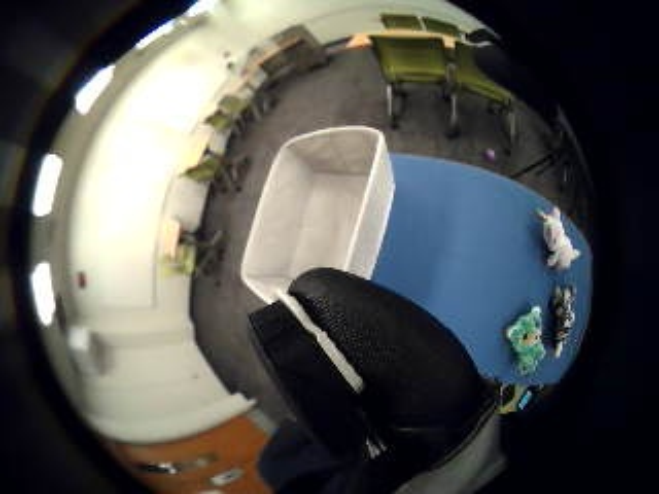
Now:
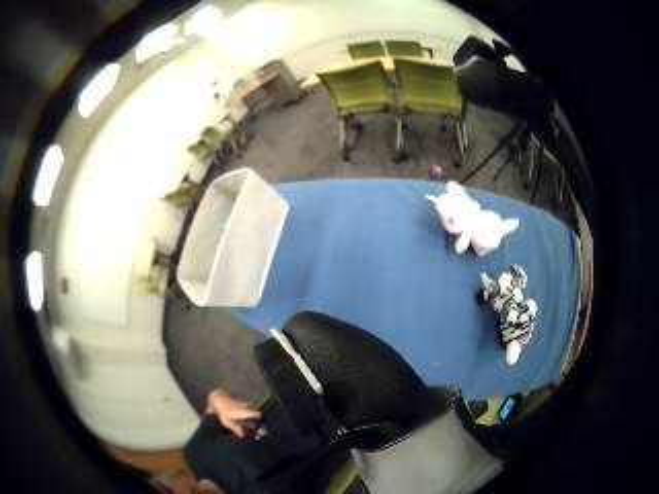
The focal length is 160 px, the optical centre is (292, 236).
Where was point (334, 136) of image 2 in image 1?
[379, 103]
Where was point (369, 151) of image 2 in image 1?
[418, 122]
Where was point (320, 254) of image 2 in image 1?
[430, 259]
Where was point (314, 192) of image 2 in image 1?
[415, 179]
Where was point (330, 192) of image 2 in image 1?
[435, 183]
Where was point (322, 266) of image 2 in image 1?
[432, 273]
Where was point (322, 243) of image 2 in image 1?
[432, 247]
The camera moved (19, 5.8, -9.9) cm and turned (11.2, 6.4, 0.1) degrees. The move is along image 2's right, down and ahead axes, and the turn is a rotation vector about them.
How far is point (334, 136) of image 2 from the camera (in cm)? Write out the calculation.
In image 1: (379, 103)
Lens distortion: too large to triangulate
Estimated depth ≈ 147.3 cm
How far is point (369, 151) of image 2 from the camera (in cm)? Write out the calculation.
In image 1: (418, 122)
Lens distortion: too large to triangulate
Estimated depth ≈ 120.7 cm
